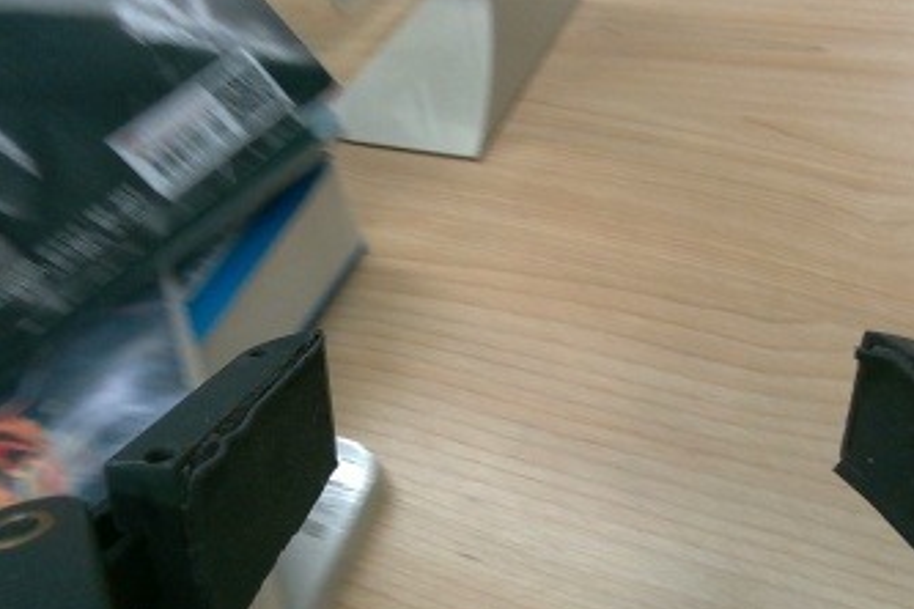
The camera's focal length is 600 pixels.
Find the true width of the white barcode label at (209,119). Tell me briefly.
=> It's about 2.1 cm across.
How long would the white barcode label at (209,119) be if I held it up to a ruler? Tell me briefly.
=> Probably 4.2 cm.
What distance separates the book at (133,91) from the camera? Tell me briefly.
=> About 14.8 cm from the camera.
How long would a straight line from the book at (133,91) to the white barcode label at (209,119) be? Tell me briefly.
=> Best guess: 1.8 cm.
